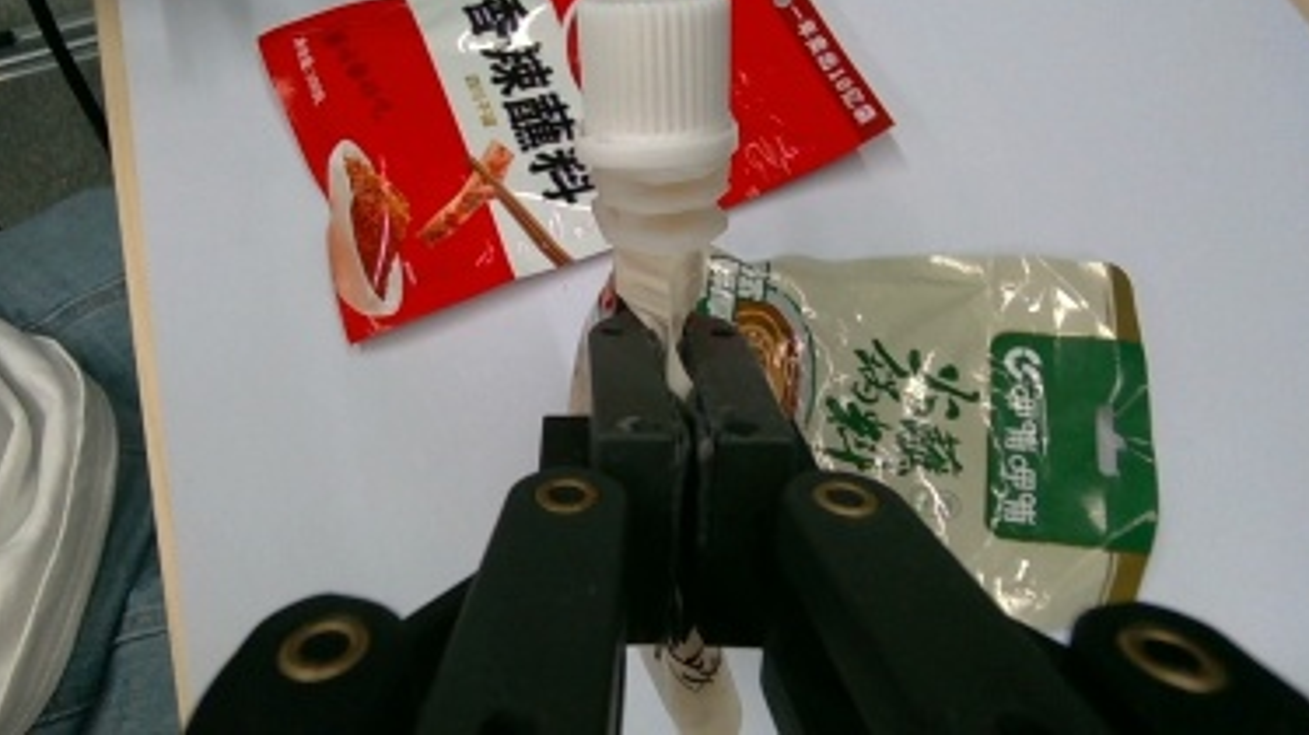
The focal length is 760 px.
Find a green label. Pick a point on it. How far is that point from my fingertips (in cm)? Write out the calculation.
Where the fingertips would meet: pixel (644, 360), depth: about 11.2 cm
Green label: pixel (1072, 463), depth: about 25.5 cm
Forward = object depth - fingertip depth = 25.5 - 11.2 = 14.3 cm
Right of the fingertips: about 15.6 cm
Down from the fingertips: about 4.3 cm
Total distance = sqrt(forward^2 + right^2 + down^2) = sqrt(14.3^2 + 15.6^2 + 4.3^2) = 21.6 cm
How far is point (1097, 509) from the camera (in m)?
0.25
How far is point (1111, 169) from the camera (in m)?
0.31
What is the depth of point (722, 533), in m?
0.08
